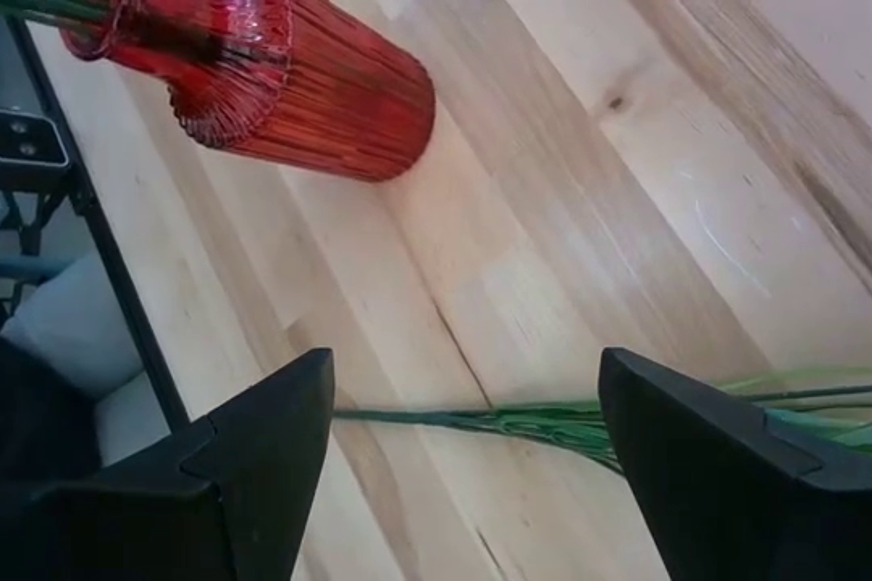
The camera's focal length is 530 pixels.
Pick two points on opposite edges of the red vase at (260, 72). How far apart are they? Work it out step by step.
True span ≈ 12.7 cm
Edge pixels: (67, 32), (433, 109)
Apparent span = sqrt((433 - 67)^2 + (109 - 32)^2) = 374 px
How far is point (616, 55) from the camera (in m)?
0.186
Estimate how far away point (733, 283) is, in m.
0.171
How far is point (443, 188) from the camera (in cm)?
22.2
